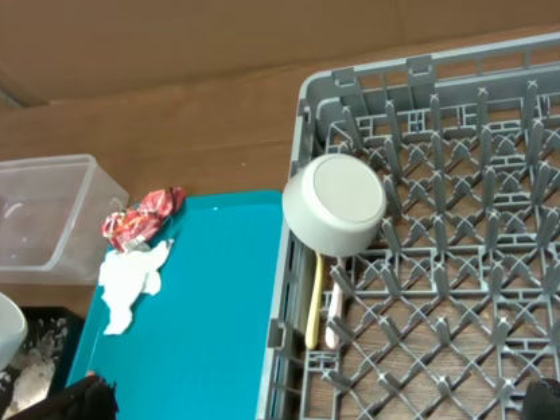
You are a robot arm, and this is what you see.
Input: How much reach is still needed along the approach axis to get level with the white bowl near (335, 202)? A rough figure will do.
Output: around 36cm
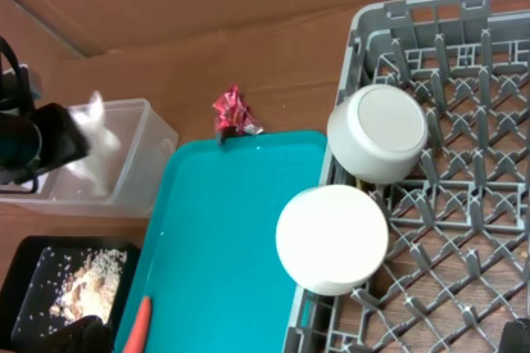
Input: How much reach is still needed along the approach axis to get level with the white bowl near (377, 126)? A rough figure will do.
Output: around 36cm
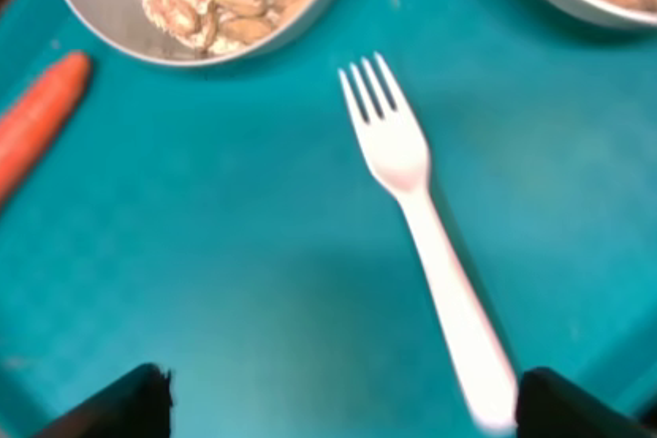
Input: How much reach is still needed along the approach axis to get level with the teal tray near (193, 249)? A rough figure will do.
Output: around 13cm
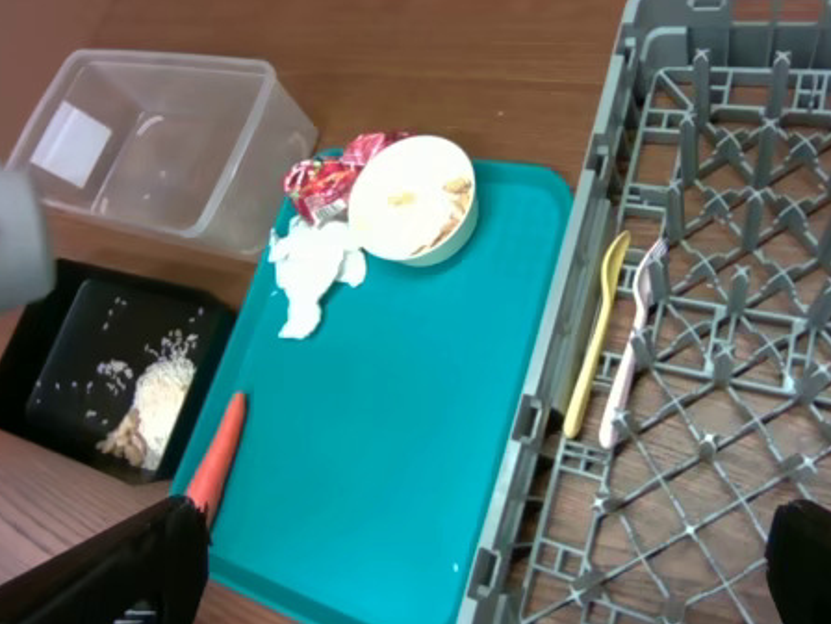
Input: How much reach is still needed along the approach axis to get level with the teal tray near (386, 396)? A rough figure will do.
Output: around 37cm
